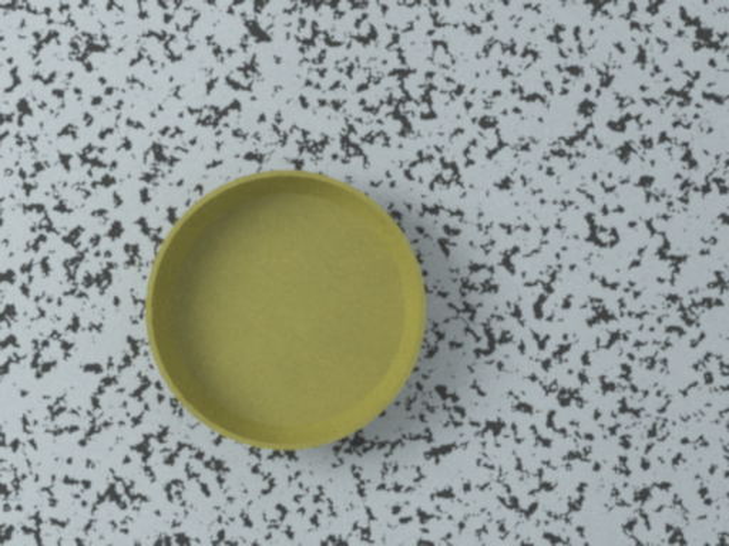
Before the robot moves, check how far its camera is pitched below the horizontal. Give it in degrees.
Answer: 88
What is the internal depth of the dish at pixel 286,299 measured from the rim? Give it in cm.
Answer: 1.9
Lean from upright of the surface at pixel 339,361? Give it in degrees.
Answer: 90
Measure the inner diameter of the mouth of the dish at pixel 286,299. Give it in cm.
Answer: 11.5
